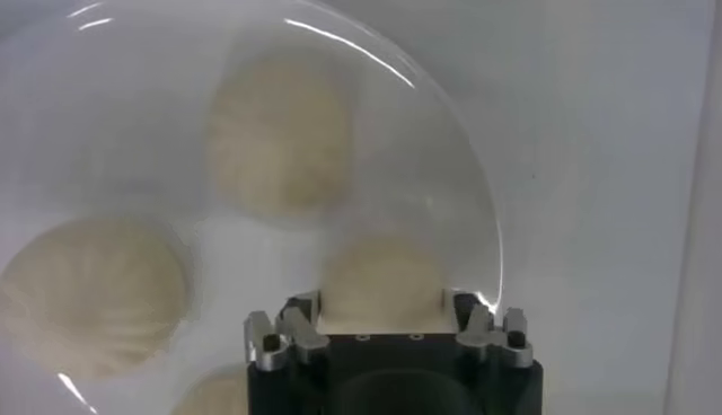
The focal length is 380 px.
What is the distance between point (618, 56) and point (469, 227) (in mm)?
165

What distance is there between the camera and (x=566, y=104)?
0.256m

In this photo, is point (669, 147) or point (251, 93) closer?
point (251, 93)

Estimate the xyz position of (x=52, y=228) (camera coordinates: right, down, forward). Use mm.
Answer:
(-191, 10, 226)

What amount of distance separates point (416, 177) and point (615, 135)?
15.7cm

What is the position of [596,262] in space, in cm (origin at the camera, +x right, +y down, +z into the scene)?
(16.7, 3.6, 26.9)

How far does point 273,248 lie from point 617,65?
0.890 ft

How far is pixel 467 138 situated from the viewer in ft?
0.775

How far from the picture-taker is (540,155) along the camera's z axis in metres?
0.252

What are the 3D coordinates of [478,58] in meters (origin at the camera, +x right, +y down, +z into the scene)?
(0.072, -0.098, 0.237)

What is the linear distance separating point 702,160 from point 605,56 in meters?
0.120

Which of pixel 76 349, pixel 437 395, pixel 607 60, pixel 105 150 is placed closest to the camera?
pixel 437 395

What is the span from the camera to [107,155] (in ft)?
0.640

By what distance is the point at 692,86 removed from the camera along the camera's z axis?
0.918 ft

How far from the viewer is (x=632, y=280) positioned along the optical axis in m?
0.277

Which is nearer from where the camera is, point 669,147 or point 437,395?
point 437,395

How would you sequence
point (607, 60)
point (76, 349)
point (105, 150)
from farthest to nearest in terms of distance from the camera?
point (607, 60)
point (76, 349)
point (105, 150)

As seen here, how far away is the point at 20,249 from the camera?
0.215 metres

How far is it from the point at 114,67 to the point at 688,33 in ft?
1.248

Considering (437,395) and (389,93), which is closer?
(437,395)

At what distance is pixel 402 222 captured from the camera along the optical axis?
0.773ft

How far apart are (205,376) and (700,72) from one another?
0.417 meters

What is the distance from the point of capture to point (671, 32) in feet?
0.887
